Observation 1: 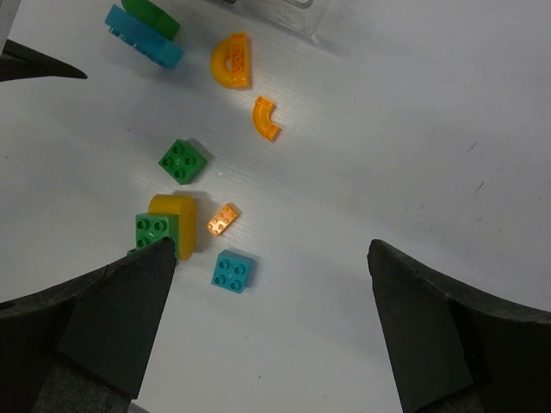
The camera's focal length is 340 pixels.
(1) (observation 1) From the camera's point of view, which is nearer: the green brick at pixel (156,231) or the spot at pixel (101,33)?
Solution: green brick at pixel (156,231)
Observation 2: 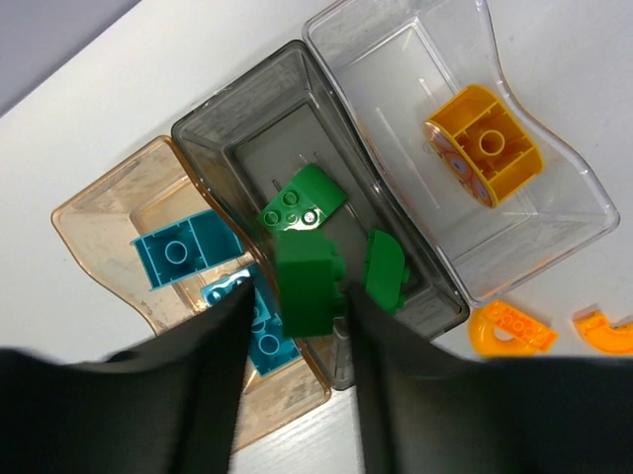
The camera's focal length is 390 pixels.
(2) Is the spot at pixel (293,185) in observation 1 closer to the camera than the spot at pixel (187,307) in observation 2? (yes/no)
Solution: no
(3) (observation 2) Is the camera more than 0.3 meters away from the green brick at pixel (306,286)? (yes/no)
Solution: no
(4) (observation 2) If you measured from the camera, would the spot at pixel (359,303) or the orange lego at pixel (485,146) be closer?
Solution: spot at pixel (359,303)
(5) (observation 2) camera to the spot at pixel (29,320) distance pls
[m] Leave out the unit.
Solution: 0.28
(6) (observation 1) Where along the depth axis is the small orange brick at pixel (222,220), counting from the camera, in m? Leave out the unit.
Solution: 0.33
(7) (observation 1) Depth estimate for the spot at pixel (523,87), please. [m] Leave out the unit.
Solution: 0.29
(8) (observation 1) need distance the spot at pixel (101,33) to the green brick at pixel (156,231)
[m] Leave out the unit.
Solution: 0.22
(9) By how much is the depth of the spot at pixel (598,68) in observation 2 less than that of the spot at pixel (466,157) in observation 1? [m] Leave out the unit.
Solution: 0.07
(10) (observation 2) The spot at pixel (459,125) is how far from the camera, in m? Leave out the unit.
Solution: 0.21
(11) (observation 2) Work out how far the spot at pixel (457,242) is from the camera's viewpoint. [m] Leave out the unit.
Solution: 0.25
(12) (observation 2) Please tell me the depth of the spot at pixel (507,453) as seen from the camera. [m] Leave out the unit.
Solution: 0.03
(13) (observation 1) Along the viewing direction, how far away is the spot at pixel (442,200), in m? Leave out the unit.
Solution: 0.31
